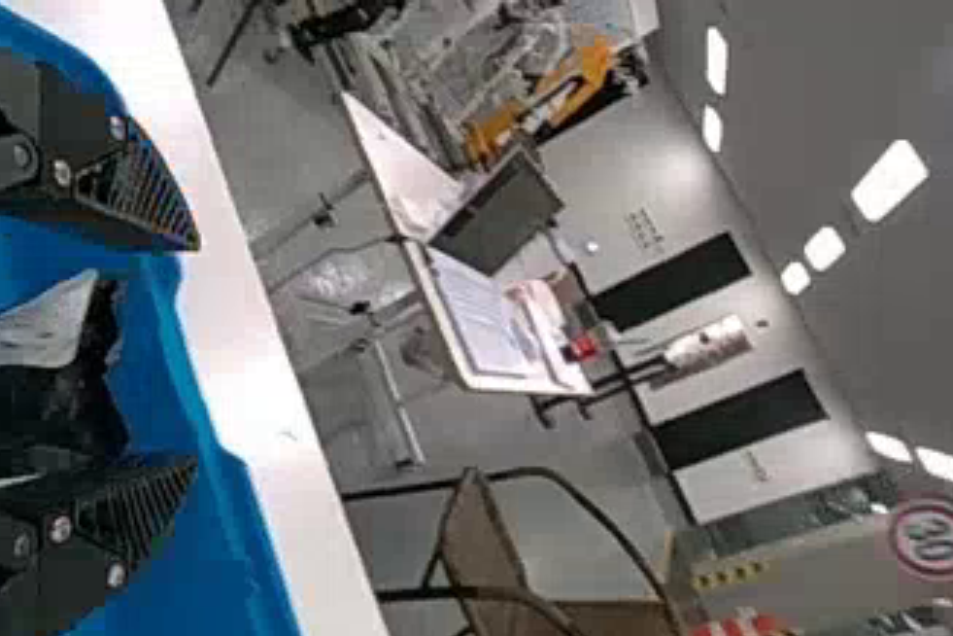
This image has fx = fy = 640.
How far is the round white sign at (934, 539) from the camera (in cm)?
375.1
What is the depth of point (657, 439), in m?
8.617
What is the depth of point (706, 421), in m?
8.456
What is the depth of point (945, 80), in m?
3.238
